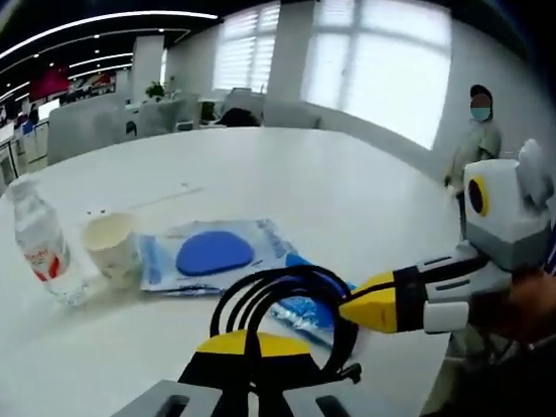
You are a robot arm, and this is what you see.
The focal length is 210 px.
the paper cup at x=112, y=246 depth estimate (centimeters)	18.3
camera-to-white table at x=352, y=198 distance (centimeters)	57.2
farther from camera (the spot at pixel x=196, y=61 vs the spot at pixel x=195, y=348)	spot at pixel x=196, y=61
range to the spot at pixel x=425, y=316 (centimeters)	9.1
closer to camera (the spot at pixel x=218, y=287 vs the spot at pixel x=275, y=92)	spot at pixel x=218, y=287
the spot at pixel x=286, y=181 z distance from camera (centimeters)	58.3
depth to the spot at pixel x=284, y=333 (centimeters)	22.4
